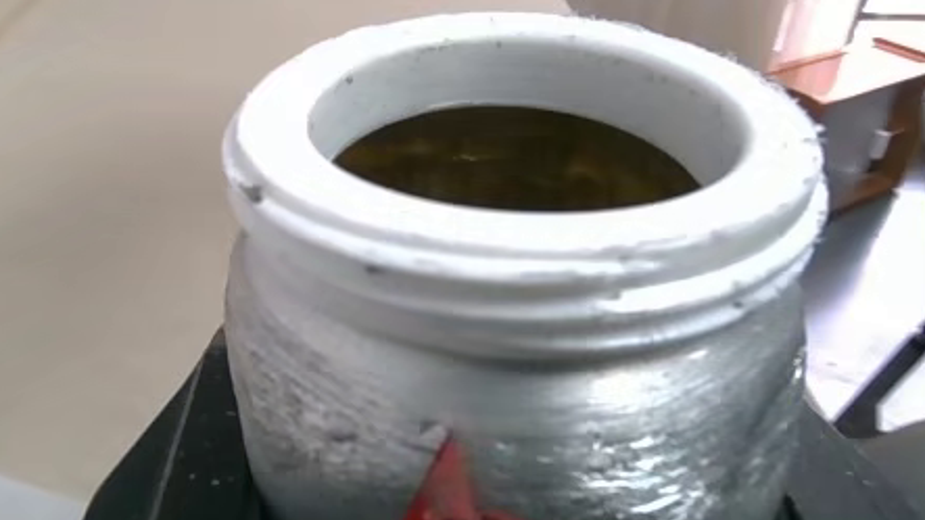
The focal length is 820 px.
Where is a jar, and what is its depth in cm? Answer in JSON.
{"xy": [606, 356], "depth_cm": 5.1}
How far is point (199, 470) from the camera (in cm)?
6.4
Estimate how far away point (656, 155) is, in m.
0.07
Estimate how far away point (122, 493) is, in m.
0.06
